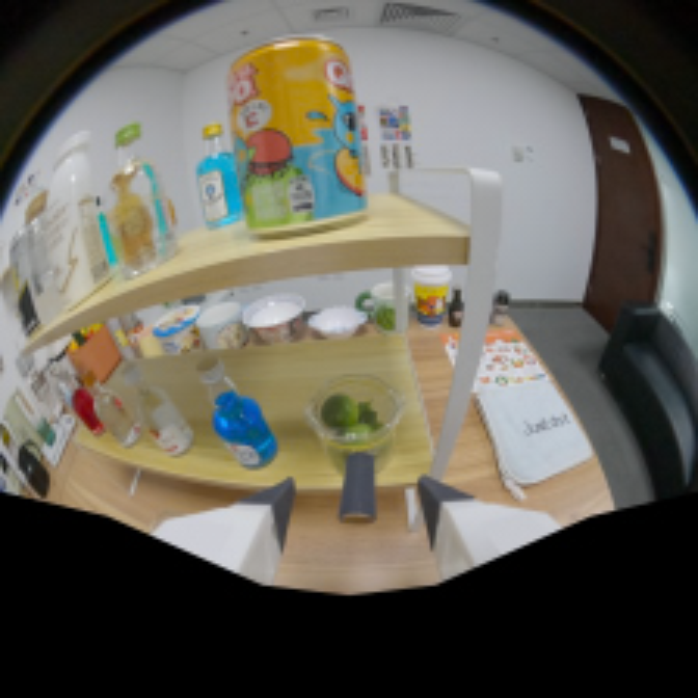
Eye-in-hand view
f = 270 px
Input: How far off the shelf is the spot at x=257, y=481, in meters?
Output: 0.000 metres
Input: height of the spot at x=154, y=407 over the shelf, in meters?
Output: 0.063 metres
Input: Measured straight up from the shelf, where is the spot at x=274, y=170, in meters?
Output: 0.199 metres
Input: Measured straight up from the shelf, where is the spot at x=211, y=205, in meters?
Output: 0.191 metres
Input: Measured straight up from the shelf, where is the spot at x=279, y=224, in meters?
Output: 0.177 metres
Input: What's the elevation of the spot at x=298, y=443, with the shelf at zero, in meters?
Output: 0.000 metres
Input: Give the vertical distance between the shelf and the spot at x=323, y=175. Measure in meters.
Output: 0.193 metres
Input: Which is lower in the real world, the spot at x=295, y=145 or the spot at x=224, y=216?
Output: the spot at x=224, y=216
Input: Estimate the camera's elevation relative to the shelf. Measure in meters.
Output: 0.192 metres
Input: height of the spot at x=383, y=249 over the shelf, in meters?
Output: 0.167 metres
